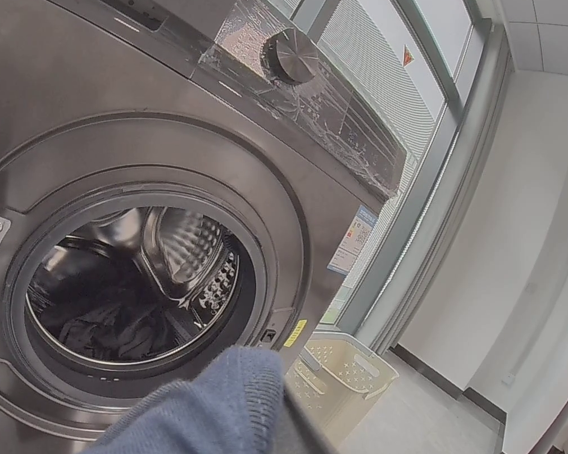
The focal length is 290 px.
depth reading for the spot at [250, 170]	31.7 cm
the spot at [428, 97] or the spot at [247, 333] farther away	the spot at [428, 97]
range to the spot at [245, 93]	26.8 cm
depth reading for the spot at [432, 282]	234.0 cm
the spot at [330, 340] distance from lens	98.2 cm
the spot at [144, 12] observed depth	18.7 cm
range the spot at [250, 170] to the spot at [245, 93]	8.4 cm
